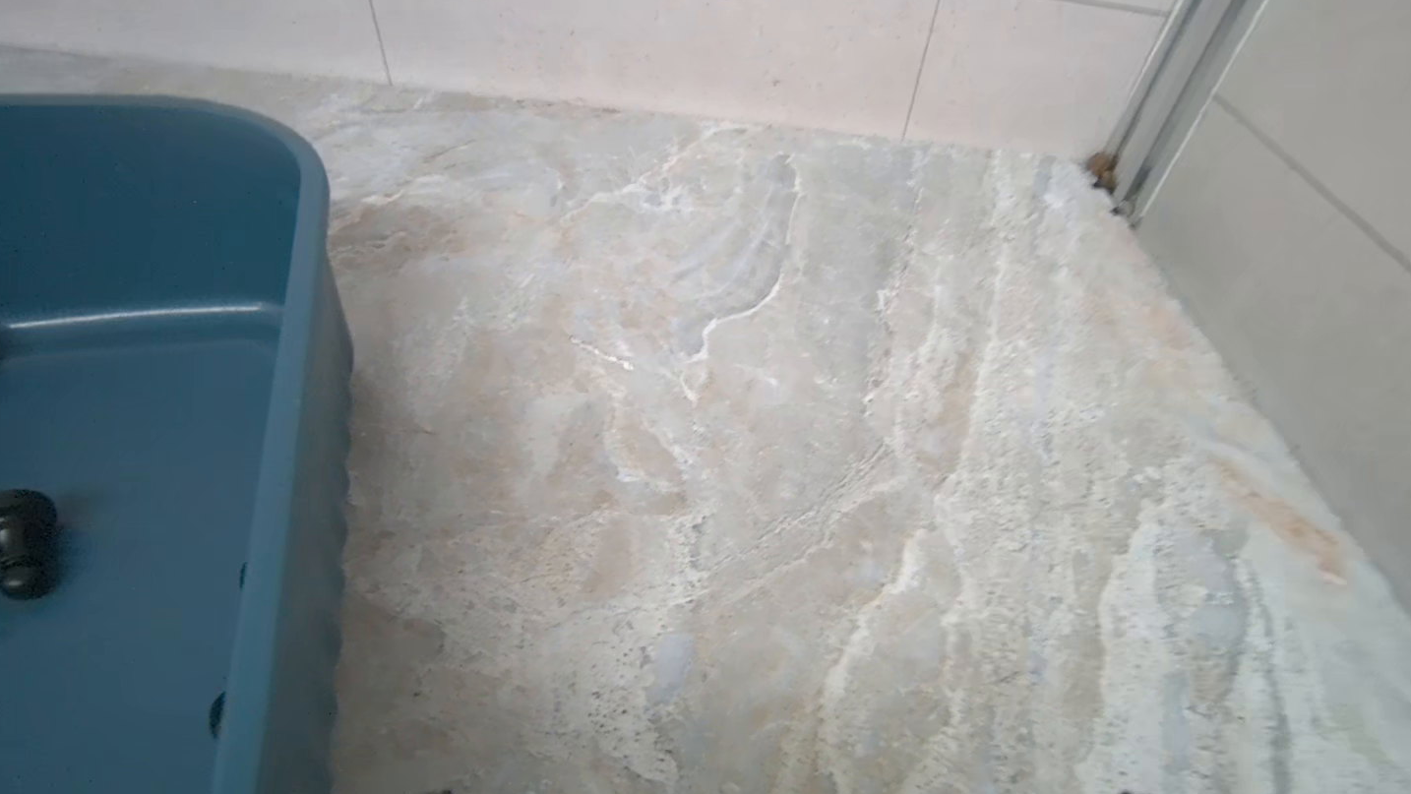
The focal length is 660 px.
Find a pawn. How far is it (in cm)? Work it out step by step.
Position in the image: (8, 519)
Edges: (8, 490), (8, 596)
Apparent size = 596 − 490 = 106 px
Physical size ≈ 2.5 cm
Distance from the camera = focal length × physical size ÷ apparent size = 660 × 2.5 ÷ 106 = 15.6 cm
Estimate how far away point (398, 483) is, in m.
0.202
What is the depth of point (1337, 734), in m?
0.197
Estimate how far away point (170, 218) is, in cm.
21.1
